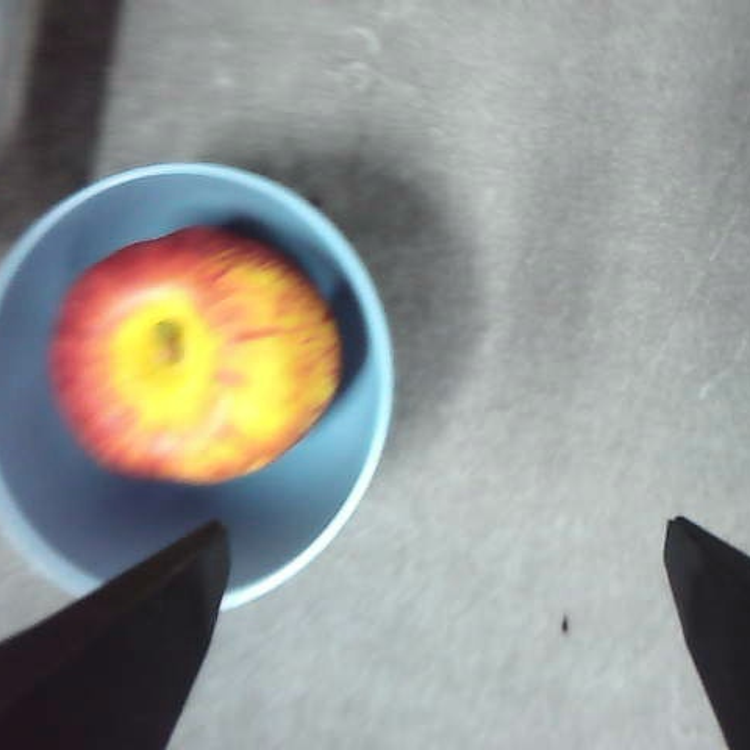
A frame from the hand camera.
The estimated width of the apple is 7.5 cm.
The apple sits 18.3 cm from the camera.
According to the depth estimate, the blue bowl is 20.6 cm from the camera.
